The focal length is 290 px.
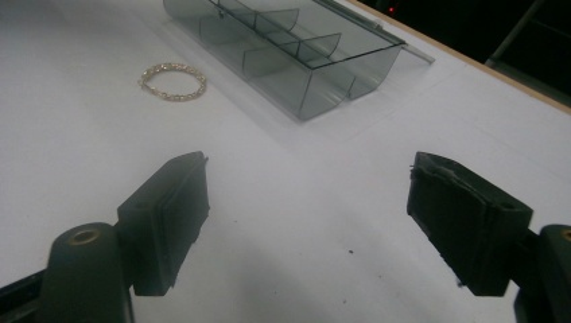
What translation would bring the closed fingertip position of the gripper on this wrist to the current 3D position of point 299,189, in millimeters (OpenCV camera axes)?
(0, 9, 55)

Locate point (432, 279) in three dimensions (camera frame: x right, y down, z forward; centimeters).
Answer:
(7.4, 5.9, 14.5)

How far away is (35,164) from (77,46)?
121 millimetres

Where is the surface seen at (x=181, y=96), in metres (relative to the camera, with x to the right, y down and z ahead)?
(-0.071, -0.045, 0.201)

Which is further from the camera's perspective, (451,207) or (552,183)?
(552,183)

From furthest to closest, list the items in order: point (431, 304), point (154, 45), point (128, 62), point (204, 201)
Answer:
point (154, 45)
point (128, 62)
point (431, 304)
point (204, 201)

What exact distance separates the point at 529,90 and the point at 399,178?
14.41 inches

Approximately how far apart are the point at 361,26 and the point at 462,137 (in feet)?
0.434

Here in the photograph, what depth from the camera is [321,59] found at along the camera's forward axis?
28.5 centimetres

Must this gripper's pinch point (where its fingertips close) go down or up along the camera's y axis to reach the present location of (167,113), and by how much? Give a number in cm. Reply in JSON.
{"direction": "up", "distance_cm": 3.7}

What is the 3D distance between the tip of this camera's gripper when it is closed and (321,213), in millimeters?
52

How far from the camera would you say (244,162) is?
0.567 ft

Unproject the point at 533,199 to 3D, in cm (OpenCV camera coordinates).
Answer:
(17.8, 2.8, 20.8)

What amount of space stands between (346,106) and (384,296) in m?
0.151

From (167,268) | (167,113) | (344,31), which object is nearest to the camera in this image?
(167,268)

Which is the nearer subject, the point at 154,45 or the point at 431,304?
the point at 431,304

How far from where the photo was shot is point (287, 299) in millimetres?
123

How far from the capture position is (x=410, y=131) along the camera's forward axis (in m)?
0.235

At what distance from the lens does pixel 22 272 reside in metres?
0.108

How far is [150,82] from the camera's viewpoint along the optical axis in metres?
0.206

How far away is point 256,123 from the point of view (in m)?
0.200

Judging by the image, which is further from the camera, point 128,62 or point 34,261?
point 128,62

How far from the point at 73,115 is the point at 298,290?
159 millimetres

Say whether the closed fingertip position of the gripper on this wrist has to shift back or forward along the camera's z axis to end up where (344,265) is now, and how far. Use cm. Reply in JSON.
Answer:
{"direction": "forward", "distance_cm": 2.7}

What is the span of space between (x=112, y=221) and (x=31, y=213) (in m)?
0.033

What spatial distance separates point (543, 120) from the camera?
0.305 meters

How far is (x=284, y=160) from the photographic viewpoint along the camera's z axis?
0.180 metres
